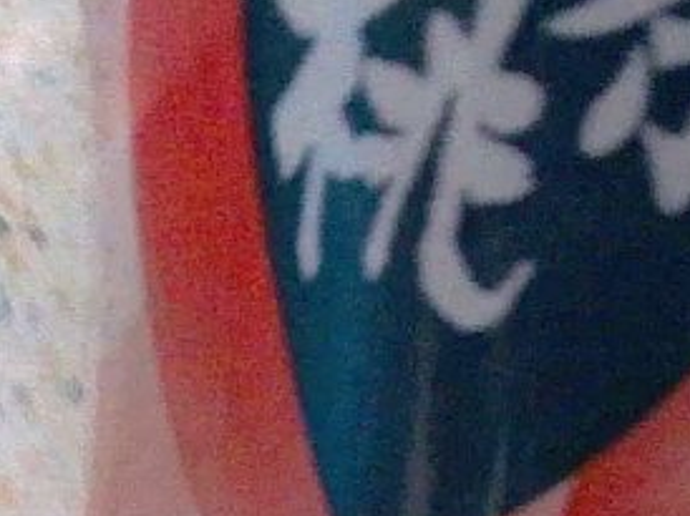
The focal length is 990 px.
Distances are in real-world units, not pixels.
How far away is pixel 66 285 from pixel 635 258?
0.084 m

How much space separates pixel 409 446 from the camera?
4.9cm

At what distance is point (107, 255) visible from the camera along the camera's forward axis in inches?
4.53

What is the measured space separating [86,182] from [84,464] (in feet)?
0.109

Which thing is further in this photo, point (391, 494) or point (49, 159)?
point (49, 159)

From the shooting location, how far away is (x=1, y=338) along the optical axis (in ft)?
0.390

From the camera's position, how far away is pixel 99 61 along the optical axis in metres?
0.117

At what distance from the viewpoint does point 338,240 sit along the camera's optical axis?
0.050 metres

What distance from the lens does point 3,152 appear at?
0.120m

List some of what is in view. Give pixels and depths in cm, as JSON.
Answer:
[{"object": "bottle", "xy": [509, 368], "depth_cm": 4.8}]

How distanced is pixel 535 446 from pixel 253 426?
0.015m

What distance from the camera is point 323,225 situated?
51 millimetres

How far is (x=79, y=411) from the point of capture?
0.116 metres

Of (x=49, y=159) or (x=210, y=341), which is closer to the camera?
(x=210, y=341)

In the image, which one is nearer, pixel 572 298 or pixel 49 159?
pixel 572 298

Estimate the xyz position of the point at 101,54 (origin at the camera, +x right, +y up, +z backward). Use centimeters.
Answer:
(-2.8, 2.3, -11.7)

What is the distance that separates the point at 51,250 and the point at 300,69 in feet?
0.245

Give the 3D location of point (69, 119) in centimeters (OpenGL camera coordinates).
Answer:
(-3.2, 1.6, -11.8)
